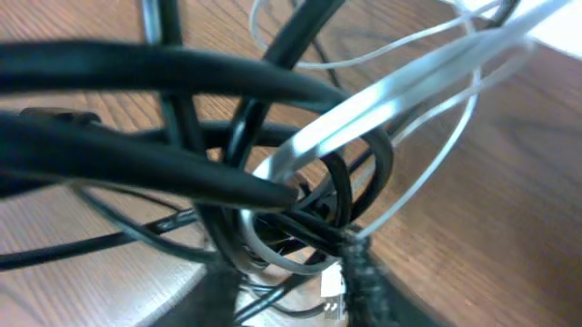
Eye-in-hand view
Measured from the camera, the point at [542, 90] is 28 centimeters away.
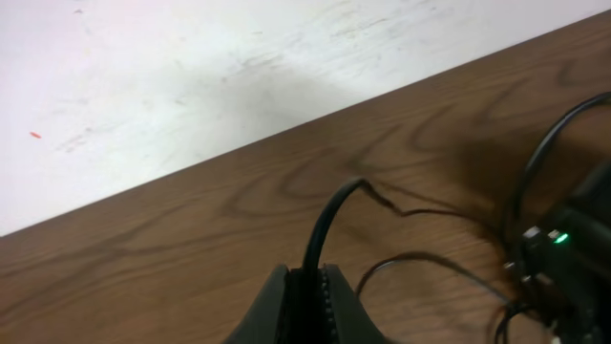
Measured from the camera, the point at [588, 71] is 45 centimeters away.
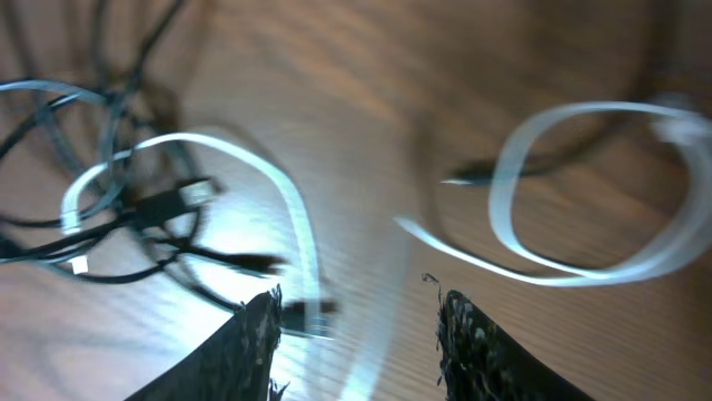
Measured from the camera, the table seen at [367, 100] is 20 centimeters away.
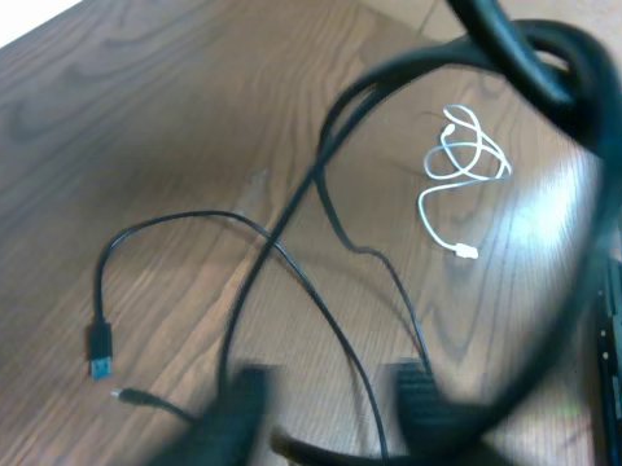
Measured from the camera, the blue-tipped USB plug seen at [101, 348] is 32 centimeters away.
